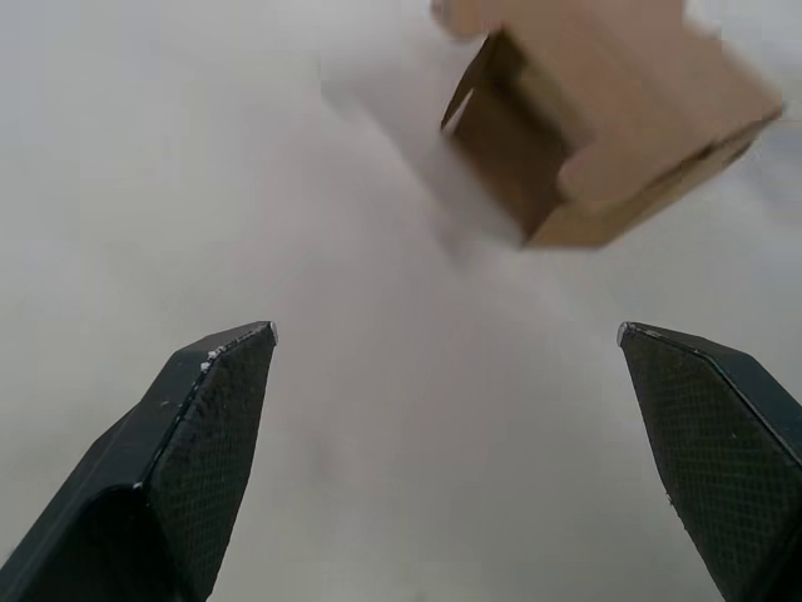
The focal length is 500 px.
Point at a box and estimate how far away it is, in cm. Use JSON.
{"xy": [597, 109], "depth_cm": 17.5}
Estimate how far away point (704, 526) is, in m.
0.071
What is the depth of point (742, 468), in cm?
6.3
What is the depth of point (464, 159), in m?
0.231
